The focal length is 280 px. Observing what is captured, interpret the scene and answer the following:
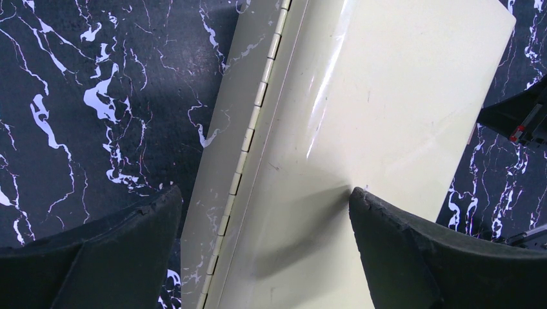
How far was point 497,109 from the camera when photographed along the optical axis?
382 mm

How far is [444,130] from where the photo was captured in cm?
17.2

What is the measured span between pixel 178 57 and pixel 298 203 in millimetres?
225

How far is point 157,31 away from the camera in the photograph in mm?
276

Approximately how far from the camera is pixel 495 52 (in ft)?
0.574

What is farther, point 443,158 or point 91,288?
point 443,158

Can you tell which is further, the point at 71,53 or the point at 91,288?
the point at 71,53

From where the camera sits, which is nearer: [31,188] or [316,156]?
[316,156]

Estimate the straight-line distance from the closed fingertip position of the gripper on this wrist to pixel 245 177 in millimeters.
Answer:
16

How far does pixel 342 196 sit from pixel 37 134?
293mm

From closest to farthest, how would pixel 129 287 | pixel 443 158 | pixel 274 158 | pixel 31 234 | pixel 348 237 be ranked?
1. pixel 129 287
2. pixel 274 158
3. pixel 348 237
4. pixel 443 158
5. pixel 31 234

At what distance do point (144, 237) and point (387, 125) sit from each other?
12.7cm

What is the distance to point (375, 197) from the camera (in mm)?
127

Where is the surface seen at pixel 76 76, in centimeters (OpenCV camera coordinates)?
(-18.5, -7.7, 26.5)

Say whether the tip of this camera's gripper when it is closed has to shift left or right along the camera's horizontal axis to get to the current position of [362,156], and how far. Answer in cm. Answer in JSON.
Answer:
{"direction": "right", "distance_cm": 5.1}

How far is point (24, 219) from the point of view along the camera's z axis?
0.281m

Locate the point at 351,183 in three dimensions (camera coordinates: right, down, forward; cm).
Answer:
(4.3, 1.4, 14.7)

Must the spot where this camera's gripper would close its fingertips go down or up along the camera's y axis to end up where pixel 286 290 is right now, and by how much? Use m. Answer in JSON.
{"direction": "down", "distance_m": 0.053}

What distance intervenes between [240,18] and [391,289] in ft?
0.853

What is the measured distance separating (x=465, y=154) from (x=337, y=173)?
15.98 inches

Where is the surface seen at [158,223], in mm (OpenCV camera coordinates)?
(-45, 27, 113)

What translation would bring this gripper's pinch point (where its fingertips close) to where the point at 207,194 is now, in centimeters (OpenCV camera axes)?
(-4.2, 0.9, 5.4)

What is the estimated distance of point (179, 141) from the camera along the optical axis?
12.10 inches

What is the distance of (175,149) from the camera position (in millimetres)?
308

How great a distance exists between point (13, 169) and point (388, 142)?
0.335 meters

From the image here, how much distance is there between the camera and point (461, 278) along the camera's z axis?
6.7 cm

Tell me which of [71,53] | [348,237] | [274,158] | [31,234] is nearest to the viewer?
[274,158]
